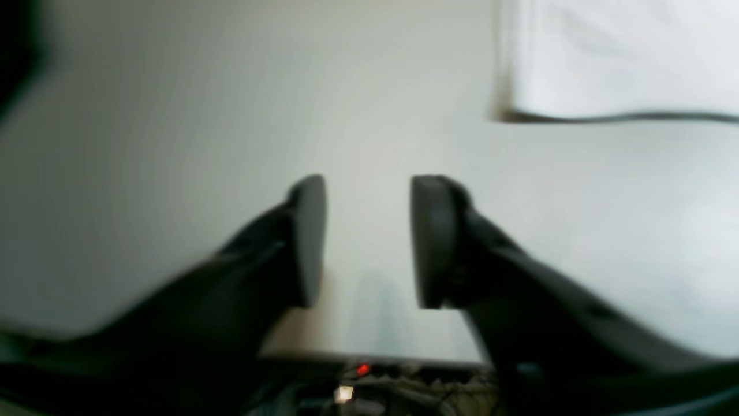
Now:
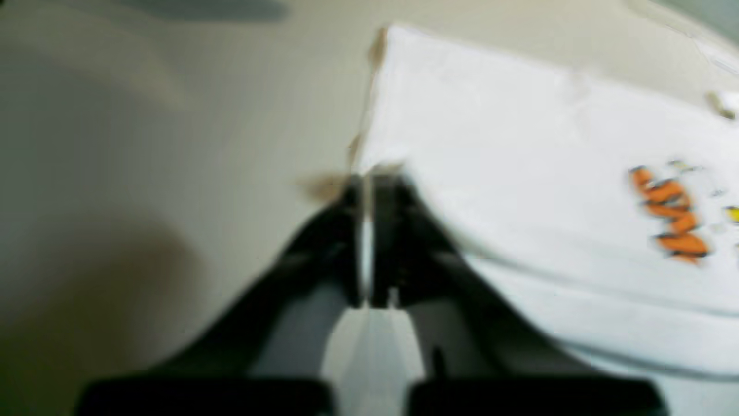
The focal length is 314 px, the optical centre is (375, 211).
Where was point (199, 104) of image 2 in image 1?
out of view
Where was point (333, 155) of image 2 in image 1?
out of view
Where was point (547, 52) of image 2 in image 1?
out of view
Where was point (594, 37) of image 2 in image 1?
out of view
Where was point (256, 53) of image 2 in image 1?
out of view
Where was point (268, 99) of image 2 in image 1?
out of view
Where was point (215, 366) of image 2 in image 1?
on the gripper
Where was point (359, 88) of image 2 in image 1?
out of view
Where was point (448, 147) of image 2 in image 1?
out of view
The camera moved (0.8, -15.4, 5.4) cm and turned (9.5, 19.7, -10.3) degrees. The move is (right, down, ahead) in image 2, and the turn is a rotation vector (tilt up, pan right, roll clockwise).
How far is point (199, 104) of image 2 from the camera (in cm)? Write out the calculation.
In image 1: out of view, so can't triangulate
Estimated depth ≈ 23.8 cm
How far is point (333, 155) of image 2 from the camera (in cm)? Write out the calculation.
In image 1: out of view, so can't triangulate
Estimated depth ≈ 24.3 cm
